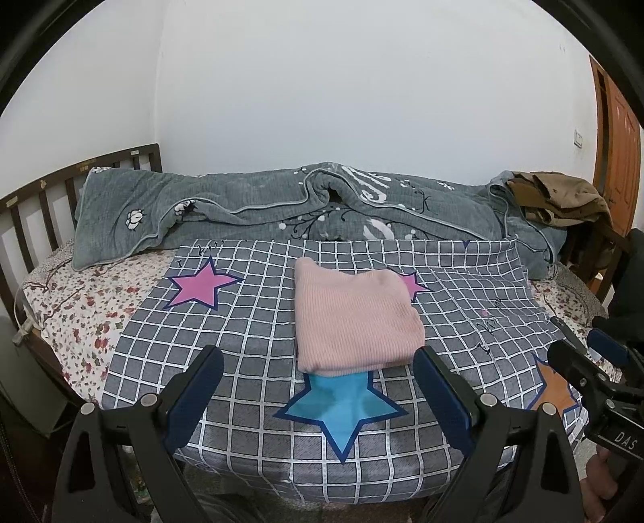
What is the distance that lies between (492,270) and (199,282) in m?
0.804

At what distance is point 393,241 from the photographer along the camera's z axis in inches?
25.90

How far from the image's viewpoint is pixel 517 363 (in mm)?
322

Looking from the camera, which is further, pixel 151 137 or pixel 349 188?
pixel 151 137

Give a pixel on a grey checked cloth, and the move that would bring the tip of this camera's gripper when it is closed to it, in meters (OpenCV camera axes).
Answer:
(257, 322), offset (-0.106, 0.039, 0.291)

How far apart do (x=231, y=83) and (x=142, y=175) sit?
0.565m

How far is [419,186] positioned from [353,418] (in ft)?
2.577

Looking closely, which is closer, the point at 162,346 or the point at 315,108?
the point at 162,346

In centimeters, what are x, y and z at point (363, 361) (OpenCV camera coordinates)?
(6.0, 10.8, 31.7)

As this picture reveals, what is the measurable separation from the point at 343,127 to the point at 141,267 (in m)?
0.904

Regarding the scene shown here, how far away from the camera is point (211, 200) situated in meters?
0.629

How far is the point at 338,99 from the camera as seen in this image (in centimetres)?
82.0

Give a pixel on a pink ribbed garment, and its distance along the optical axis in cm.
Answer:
(354,317), 36.7 cm

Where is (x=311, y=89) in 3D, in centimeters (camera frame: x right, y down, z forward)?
(-2.7, -78.7, 80.3)

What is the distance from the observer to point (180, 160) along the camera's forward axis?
98.6 cm

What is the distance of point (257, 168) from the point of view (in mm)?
1005

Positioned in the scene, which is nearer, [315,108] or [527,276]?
[527,276]

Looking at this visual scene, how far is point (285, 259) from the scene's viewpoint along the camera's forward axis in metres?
0.605

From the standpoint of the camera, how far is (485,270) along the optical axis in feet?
2.036
